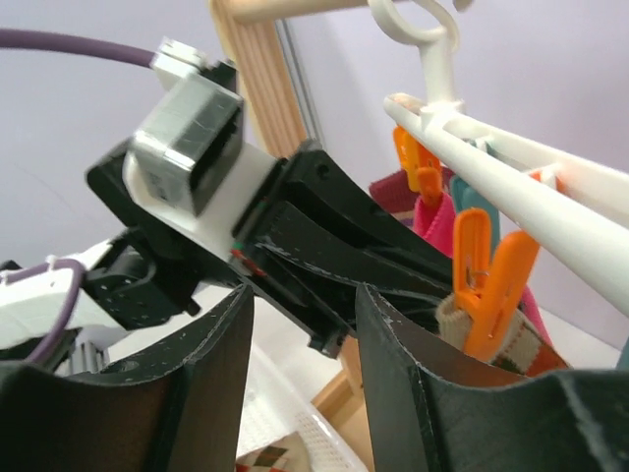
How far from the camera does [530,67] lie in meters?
0.432

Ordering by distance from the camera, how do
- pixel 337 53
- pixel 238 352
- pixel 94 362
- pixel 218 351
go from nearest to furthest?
1. pixel 218 351
2. pixel 238 352
3. pixel 337 53
4. pixel 94 362

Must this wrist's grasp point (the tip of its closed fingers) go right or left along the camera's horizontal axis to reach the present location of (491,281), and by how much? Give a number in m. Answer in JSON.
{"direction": "right", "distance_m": 0.077}

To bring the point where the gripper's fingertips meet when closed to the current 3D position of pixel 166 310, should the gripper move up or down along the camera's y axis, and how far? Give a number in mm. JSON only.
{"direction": "down", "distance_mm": 30}

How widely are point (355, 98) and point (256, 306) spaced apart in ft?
1.590

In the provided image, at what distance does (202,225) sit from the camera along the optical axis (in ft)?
0.597

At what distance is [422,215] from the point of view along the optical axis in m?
0.284

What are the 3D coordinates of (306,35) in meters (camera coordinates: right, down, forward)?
(-0.017, -0.425, 0.800)

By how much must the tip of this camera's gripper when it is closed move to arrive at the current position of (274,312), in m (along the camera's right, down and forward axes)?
(-0.080, 0.134, 0.665)

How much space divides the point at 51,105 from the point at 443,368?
2.801 feet

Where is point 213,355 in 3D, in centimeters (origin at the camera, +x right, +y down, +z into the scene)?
(-2.2, 2.6, 8.6)

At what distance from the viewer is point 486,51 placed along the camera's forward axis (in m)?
0.469

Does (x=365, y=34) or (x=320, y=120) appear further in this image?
(x=320, y=120)

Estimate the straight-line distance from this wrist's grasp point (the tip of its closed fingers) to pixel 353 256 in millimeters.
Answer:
36

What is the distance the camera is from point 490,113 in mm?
510

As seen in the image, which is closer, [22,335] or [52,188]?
[22,335]

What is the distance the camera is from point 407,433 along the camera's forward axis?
0.073 m

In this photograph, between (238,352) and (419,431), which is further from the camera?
(238,352)

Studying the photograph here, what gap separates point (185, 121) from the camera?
14.1cm

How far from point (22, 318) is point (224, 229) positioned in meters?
0.269

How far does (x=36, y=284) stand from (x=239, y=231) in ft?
0.783

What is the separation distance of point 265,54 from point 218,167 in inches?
8.03

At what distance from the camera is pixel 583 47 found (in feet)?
1.245

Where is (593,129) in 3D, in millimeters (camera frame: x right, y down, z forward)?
(301, -118, 410)

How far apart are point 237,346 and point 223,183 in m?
0.096

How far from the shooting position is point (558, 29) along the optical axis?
1.278 feet

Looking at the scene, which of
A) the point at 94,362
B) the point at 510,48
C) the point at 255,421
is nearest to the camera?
the point at 510,48
